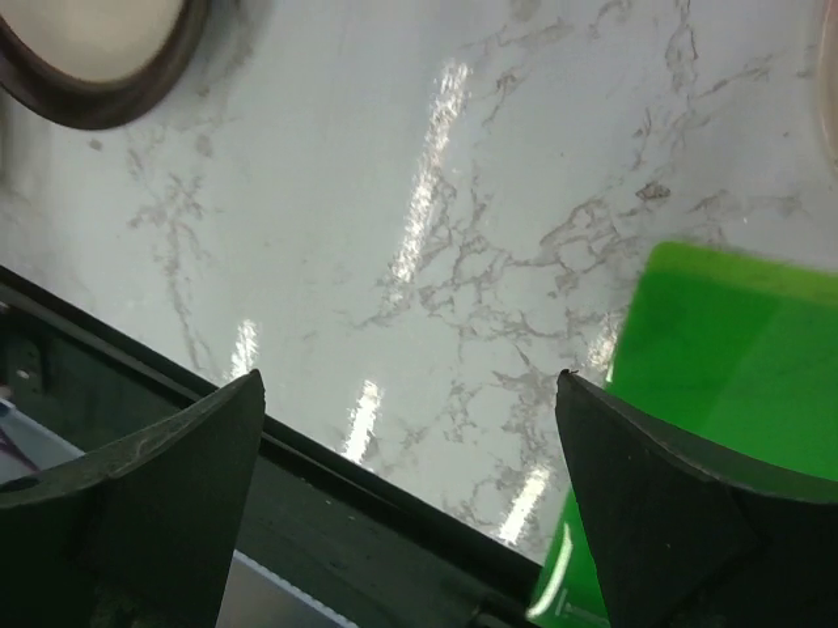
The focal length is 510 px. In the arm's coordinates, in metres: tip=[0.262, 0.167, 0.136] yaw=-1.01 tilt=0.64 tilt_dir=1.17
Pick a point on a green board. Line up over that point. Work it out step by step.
Green board: pixel (726, 353)
Spot straight below the gripper: (509, 277)
Gap right in the picture ≈ 0.100 m
Gap up in the picture ≈ -0.025 m
Picture right, in the arm's axes = (cos(yaw), sin(yaw)) = (cos(-1.01), sin(-1.01)) = (0.532, -0.847)
Picture up, in the arm's axes = (-sin(yaw), cos(yaw)) = (0.847, 0.532)
Move = gap right * picture right + gap up * picture up = 0.100 * (0.532, -0.847) + (-0.025) * (0.847, 0.532) = (0.032, -0.098) m
Goal = tip + move = (0.262, 0.167) + (0.032, -0.098) = (0.294, 0.069) m
Length of the move = sqrt(0.032^2 + (-0.098)^2) = 0.103 m
Lined up before moving (within 0.02 m)? 0.103 >= 0.02, so no
